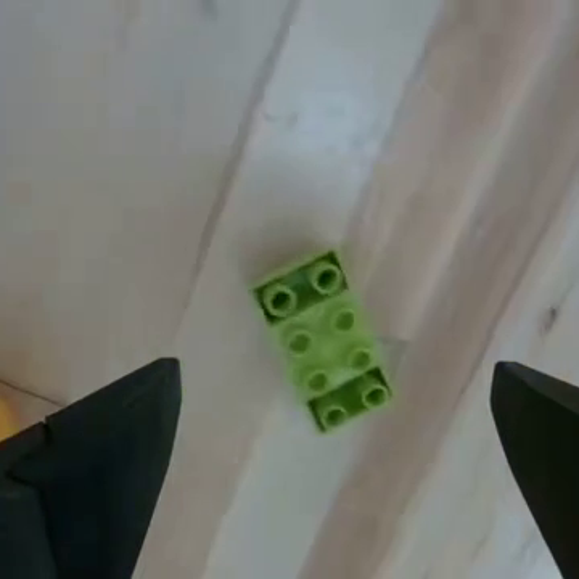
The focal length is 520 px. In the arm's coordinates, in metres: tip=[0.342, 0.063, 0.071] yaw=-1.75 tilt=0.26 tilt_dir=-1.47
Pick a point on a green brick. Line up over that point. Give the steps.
Green brick: at (324, 341)
Going straight down, the gripper lands at: (275, 300)
Gap right in the image ≈ 0.017 m
Gap up in the image ≈ -0.016 m
Image right, in the arm's axes = (cos(yaw), sin(yaw)) = (cos(-1.75), sin(-1.75)) = (-0.178, -0.984)
Image up, in the arm's axes = (-sin(yaw), cos(yaw)) = (0.984, -0.178)
Move = gap right × image right + gap up × image up = 0.017 × (-0.178, -0.984) + (-0.016) × (0.984, -0.178) = (-0.019, -0.014) m
New position = tip + move = (0.342, 0.063) + (-0.019, -0.014) = (0.323, 0.049) m
Distance to move = √((-0.019)² + (-0.014)²) = 0.024 m
Lined up before moving (within 0.02 m)? 0.024 ≥ 0.02, so no
